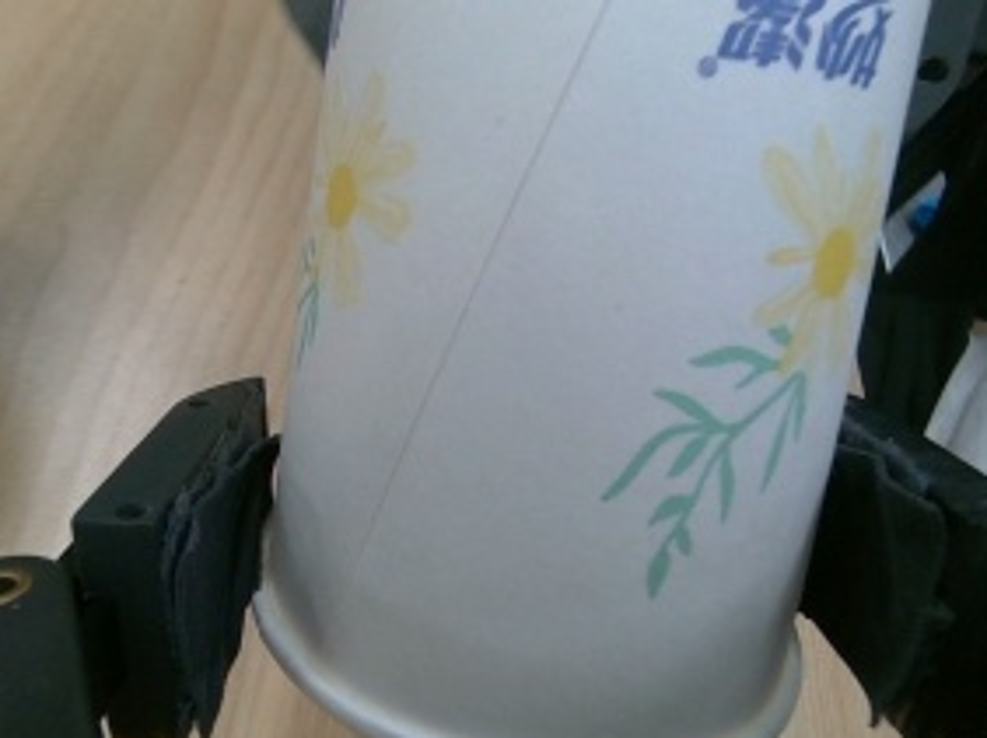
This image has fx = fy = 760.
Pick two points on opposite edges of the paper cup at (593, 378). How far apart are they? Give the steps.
Actual span ≈ 5.5 cm
Opposite edges: (299, 339), (836, 411)
Span in the image = √((836 − 299)² + (411 − 339)²) = 542 px
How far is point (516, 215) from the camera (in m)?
0.06
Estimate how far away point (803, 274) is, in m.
0.07
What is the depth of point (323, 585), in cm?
8.1
